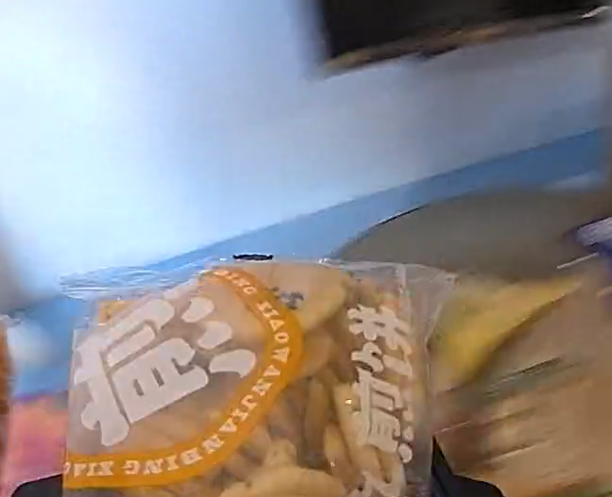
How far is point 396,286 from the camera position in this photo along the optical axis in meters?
0.111

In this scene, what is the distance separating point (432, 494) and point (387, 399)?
0.019 metres

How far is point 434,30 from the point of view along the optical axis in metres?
0.262

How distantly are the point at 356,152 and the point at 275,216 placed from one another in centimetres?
7.4

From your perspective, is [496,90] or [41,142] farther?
[496,90]

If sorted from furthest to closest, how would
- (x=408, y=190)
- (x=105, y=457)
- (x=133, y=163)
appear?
(x=408, y=190) → (x=133, y=163) → (x=105, y=457)

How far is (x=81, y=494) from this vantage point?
0.266 feet

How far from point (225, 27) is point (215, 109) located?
0.178ft

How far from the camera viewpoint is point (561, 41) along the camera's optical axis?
0.394 meters

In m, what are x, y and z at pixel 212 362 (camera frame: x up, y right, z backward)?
(-0.019, -0.015, -0.093)

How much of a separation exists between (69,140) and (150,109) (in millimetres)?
54

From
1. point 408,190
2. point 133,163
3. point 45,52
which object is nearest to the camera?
point 45,52

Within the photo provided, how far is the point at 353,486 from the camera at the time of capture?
8.8cm

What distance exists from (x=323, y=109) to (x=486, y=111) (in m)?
0.132

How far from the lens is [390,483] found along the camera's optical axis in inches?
3.56

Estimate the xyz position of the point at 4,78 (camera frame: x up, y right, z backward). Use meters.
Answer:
(0.103, -0.174, -0.299)

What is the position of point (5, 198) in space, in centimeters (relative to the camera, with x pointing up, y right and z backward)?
(3.5, -19.4, -34.2)

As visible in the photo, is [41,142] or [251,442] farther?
[41,142]

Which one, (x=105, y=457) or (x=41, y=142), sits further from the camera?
(x=41, y=142)

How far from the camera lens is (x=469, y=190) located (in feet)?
1.500

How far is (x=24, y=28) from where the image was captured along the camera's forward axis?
0.286 m

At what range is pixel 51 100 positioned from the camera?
1.038ft

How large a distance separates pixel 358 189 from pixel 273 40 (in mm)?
135
